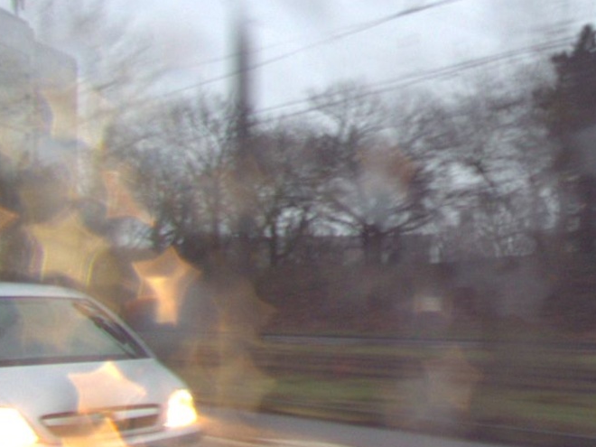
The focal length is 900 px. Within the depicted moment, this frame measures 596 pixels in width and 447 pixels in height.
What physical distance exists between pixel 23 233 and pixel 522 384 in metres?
37.9

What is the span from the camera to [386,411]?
411 inches

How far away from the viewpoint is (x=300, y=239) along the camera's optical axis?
63.8m

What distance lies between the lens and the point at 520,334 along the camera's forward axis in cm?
3678

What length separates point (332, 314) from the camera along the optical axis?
159 ft

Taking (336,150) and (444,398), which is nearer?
(444,398)

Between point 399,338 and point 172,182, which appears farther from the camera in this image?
point 172,182

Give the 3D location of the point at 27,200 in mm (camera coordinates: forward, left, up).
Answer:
(46456, 12406, 996)

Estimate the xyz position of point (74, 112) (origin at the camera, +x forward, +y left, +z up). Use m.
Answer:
(17.73, 3.92, 1.92)

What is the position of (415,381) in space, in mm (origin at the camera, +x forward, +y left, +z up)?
(15191, -1995, -2613)

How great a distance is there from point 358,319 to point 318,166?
798 cm

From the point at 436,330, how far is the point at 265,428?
30868mm

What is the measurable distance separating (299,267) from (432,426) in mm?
51886

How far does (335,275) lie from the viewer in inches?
2174

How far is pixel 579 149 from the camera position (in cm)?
3533

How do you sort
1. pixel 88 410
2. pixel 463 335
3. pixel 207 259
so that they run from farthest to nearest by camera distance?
pixel 207 259, pixel 463 335, pixel 88 410

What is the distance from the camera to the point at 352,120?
47458 millimetres

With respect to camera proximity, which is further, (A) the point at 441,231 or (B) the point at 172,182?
(B) the point at 172,182

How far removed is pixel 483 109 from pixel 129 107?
10853 millimetres

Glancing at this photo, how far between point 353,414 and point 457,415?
1.38 m

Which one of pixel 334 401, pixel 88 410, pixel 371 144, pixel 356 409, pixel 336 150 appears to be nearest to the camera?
pixel 88 410

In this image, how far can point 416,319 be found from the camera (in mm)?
43417

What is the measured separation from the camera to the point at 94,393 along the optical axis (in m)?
7.20
